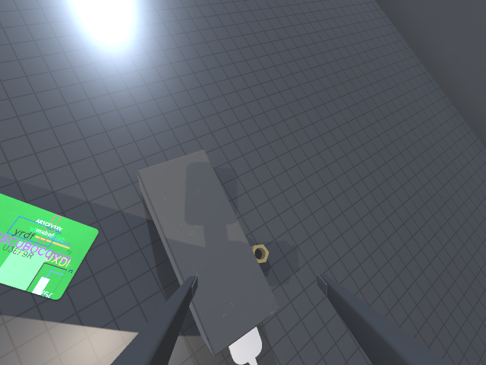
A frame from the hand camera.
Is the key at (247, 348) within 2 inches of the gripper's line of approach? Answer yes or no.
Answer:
no
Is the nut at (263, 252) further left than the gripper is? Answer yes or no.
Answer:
no
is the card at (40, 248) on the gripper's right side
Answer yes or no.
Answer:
no
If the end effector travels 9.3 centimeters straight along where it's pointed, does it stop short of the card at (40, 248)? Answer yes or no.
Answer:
no
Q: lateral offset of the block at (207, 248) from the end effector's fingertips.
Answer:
left 1.3 inches
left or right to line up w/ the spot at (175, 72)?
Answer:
left
